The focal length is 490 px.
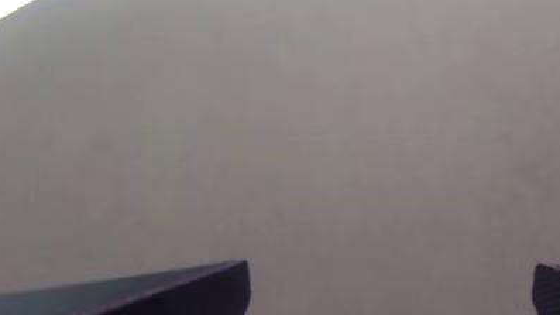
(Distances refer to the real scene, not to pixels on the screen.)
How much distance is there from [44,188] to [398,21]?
0.893ft

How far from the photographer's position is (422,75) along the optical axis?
30.0 centimetres

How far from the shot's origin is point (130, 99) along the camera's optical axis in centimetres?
33.1

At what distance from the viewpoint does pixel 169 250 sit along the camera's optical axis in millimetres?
275

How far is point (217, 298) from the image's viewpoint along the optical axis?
0.313 ft

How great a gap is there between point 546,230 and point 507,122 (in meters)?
0.073

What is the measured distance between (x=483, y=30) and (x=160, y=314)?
305 mm

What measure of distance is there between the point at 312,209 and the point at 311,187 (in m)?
0.014

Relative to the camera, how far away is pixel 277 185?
28.2 cm

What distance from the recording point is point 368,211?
0.871 ft

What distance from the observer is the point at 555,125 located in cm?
26.8

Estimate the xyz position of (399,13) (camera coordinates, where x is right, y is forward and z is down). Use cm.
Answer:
(8.2, 32.6, -10.2)

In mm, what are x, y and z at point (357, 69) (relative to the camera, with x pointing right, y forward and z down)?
(49, 310, -57)

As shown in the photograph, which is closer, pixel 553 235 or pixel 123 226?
pixel 553 235

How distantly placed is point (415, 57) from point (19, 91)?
12.22 inches

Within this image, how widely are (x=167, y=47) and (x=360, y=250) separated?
0.203 meters

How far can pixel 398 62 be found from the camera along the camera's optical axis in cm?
30.7

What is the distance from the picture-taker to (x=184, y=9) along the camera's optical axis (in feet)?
1.190

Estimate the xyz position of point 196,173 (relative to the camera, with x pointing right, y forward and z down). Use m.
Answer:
(-0.051, 0.295, 0.009)

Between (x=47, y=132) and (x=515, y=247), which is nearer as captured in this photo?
(x=515, y=247)

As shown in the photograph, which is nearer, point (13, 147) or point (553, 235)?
point (553, 235)
